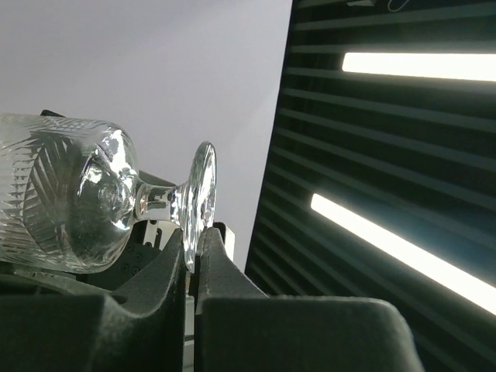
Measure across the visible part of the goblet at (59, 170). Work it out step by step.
True size ≈ 6.0 cm
Endpoints: (51, 268), (64, 118)
Size in the image = √((64 − 51)² + (268 − 118)²) = 151 px
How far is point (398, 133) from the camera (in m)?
2.000
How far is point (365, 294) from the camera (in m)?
2.243
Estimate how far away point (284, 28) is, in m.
0.823
